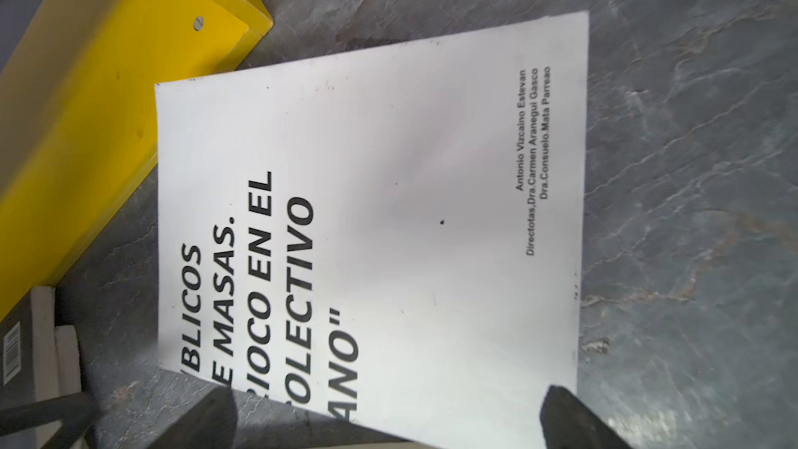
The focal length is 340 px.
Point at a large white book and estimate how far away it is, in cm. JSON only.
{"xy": [396, 186], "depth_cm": 14.1}
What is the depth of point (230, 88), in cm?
17.4
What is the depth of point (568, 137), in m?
0.117
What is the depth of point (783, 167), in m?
0.129
